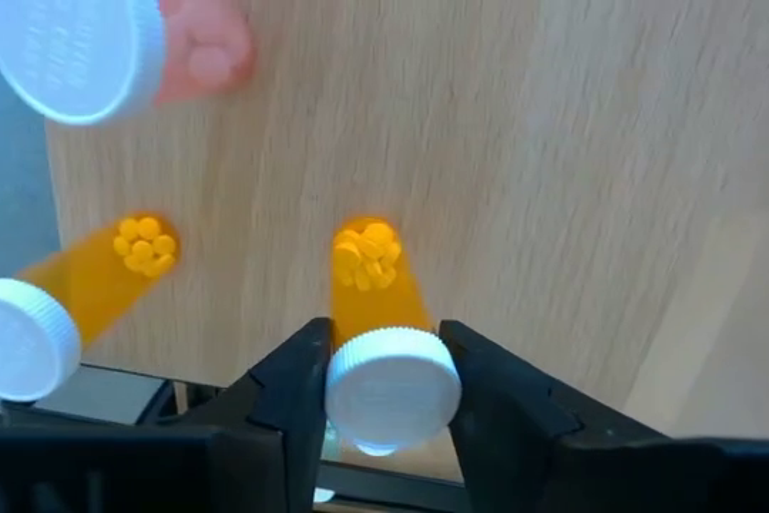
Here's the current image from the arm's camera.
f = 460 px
With y growing downward, would a filter keeping objects whose y is smaller than the y of the pink bottle at pixel [116, 59] keep the orange bottle at pixel [380, 349]?

No

Assuming grippers parked at each side edge of the image and the closer one picks things up, will the right gripper pick up the pink bottle at pixel [116, 59]?

No

Moving the orange bottle at pixel [380, 349] only sideways to close the gap with the pink bottle at pixel [116, 59], does it go right or left?

Left

